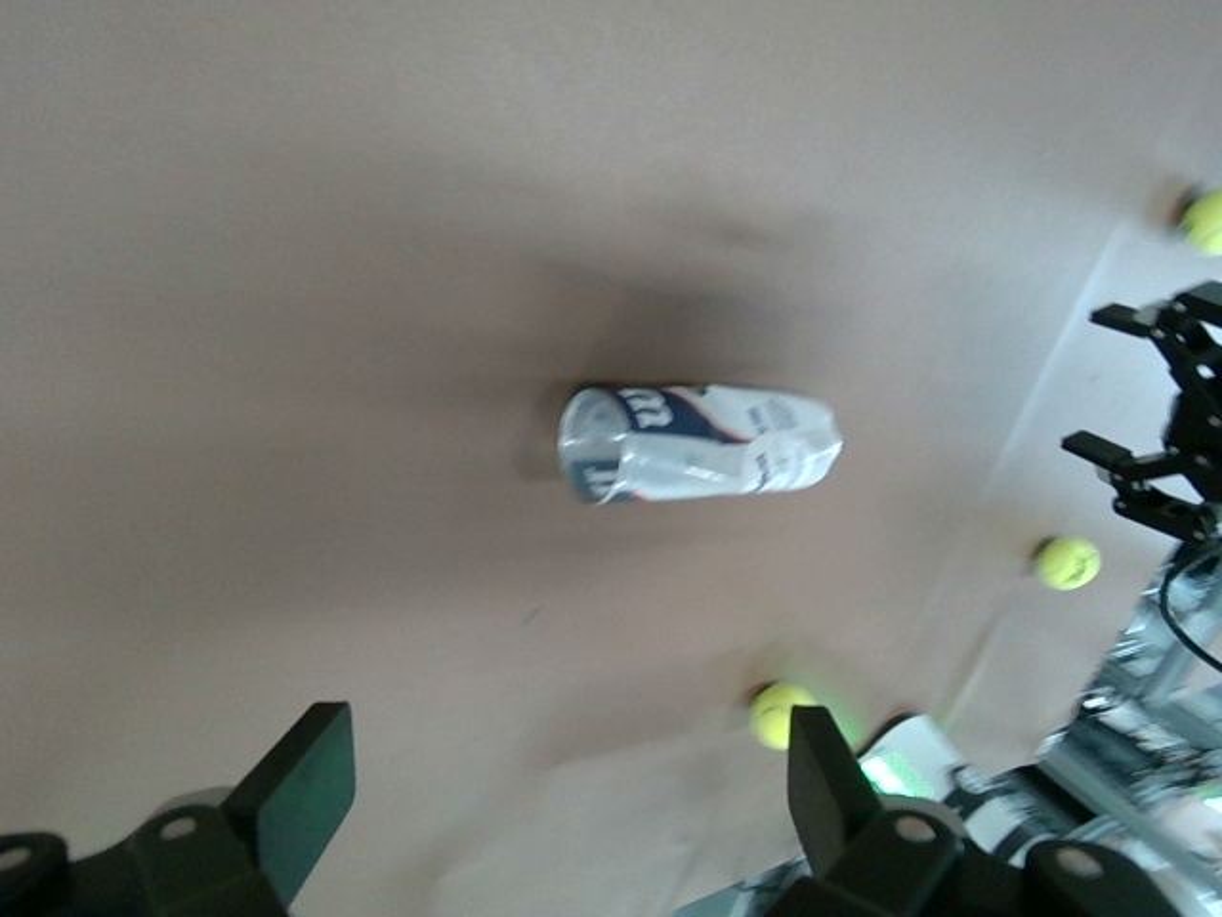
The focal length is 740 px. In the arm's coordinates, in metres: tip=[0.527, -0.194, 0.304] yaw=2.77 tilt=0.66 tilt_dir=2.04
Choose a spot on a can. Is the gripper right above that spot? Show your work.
Can: at (699, 444)
Spot straight below the gripper: (309, 348)
Offset right in the image: about 0.224 m
Offset up in the image: about -0.096 m
Image right, in the arm's axes = (cos(yaw), sin(yaw)) = (cos(2.77), sin(2.77)) = (-0.932, 0.363)
Image up, in the arm's axes = (-sin(yaw), cos(yaw)) = (-0.363, -0.932)
Move = offset right * image right + offset up * image up = 0.224 * (-0.932, 0.363) + (-0.096) * (-0.363, -0.932) = (-0.174, 0.171) m
Goal = tip + move = (0.527, -0.194) + (-0.174, 0.171) = (0.353, -0.023) m
Length of the move = sqrt((-0.174)^2 + 0.171^2) = 0.244 m
Lined up (within 0.02 m)? 0.244 >= 0.02, so no
